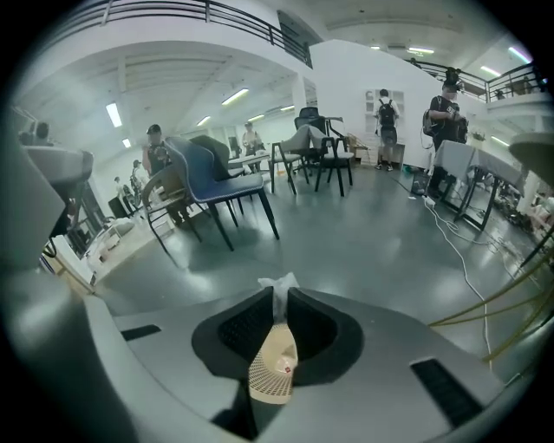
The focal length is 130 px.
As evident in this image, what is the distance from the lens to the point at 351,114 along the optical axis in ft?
8.578

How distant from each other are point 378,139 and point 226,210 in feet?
11.608

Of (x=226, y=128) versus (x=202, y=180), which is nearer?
(x=202, y=180)

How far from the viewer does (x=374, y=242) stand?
794mm

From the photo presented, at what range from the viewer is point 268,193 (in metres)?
1.843

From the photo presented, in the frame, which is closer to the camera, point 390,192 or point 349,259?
point 349,259

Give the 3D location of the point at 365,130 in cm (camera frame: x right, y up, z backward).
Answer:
(228.9, 238.7, -262.6)

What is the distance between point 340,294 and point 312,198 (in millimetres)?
1146

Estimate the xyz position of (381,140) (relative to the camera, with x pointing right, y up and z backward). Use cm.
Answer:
(221.1, 175.5, -209.2)

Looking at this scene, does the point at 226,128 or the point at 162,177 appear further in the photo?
the point at 226,128

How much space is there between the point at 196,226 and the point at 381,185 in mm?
2617

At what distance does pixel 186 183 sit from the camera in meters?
0.625

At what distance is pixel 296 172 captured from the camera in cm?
268.5

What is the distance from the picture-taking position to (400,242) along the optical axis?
0.738 metres

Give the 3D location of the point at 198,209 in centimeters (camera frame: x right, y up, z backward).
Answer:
(-116.8, 18.3, -180.5)

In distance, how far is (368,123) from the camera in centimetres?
247.0

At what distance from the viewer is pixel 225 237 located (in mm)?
884

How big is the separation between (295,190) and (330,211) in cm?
61.5

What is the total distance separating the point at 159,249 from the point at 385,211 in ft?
7.773

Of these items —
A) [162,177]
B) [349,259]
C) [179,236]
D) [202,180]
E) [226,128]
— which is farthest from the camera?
[226,128]

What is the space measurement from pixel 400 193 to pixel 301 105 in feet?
10.150

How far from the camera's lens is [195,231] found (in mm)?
1062

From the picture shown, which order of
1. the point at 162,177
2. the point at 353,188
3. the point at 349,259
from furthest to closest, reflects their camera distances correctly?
the point at 353,188 > the point at 162,177 > the point at 349,259
